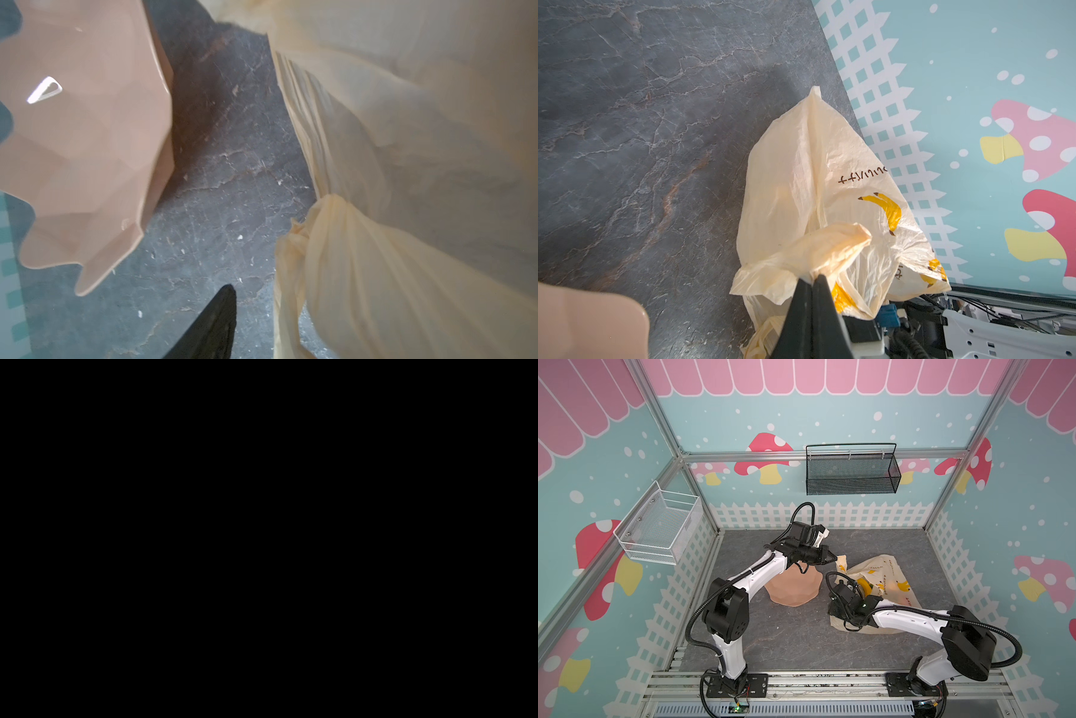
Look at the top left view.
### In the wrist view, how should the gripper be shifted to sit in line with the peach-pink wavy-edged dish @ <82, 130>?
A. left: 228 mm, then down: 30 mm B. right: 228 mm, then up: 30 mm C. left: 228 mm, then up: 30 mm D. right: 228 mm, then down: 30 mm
C

